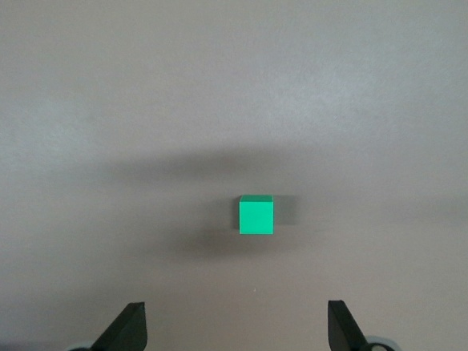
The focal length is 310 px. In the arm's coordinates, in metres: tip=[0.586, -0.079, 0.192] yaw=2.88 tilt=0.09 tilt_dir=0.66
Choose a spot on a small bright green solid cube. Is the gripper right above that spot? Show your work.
Small bright green solid cube: at (256, 207)
Where the gripper would land: (254, 220)
Error right in the image ≈ 0.002 m
Error up in the image ≈ 0.014 m
Image right, in the arm's axes = (cos(yaw), sin(yaw)) = (cos(2.88), sin(2.88)) = (-0.966, 0.259)
Image up, in the arm's axes = (-sin(yaw), cos(yaw)) = (-0.259, -0.966)
Move = error right × image right + error up × image up = 0.002 × (-0.966, 0.259) + 0.014 × (-0.259, -0.966) = (-0.006, -0.013) m
Target = tip + move = (0.586, -0.079) + (-0.006, -0.013) = (0.580, -0.092) m
Length of the move = √((-0.006)² + (-0.013)²) = 0.014 m
Lined up (within 0.02 m)? 0.014 < 0.02, so yes
